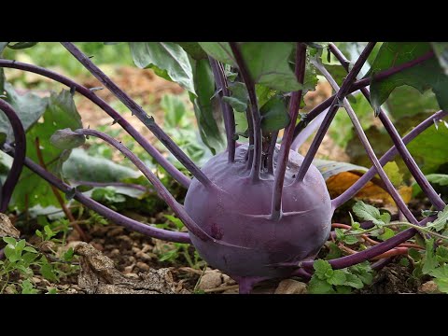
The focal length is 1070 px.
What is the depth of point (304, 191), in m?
0.644
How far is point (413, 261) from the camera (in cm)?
67.1
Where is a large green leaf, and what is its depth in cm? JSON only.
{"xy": [49, 153], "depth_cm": 82.9}
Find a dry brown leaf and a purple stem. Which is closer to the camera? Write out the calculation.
Dry brown leaf: pixel (367, 190), depth ≈ 82.7 cm
Purple stem: pixel (287, 134), depth ≈ 61.3 cm
Compare the depths: 61.3 < 82.7
Closer to the camera: purple stem
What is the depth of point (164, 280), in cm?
65.8
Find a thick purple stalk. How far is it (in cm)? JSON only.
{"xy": [105, 209], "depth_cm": 70.5}
